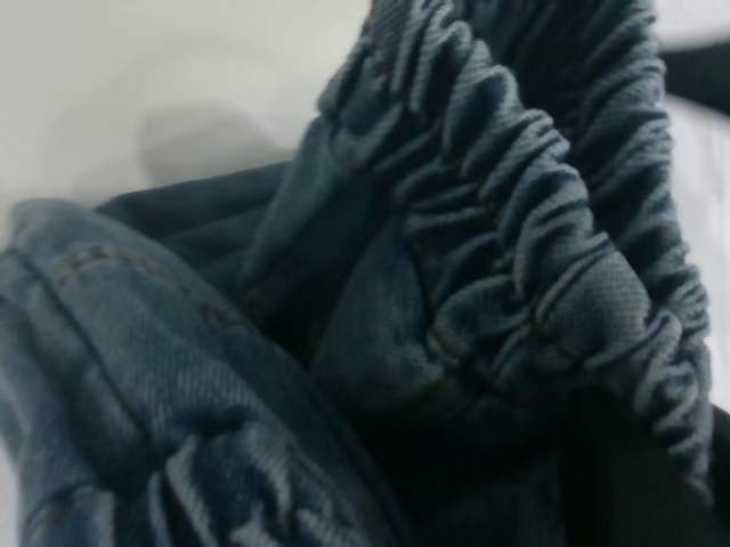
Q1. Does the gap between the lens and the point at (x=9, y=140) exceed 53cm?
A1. no

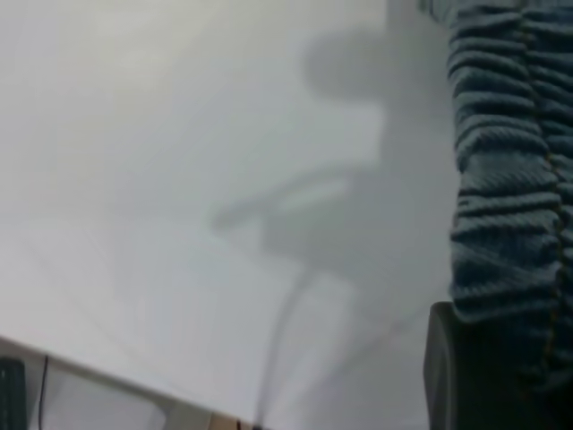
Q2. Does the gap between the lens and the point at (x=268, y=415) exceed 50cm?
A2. no

